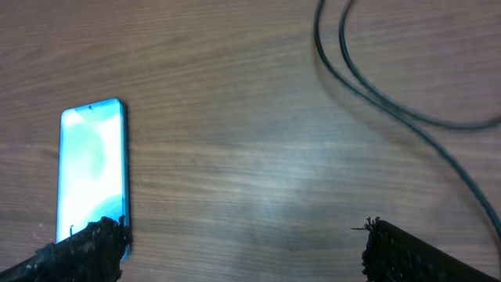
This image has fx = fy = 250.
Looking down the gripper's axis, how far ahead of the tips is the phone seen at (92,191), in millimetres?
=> Around 129 mm
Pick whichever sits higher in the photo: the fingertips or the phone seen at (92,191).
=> The phone seen at (92,191)
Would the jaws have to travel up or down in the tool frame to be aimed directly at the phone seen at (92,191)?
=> Down
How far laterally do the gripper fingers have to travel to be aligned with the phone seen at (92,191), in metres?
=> 0.152 m to the left
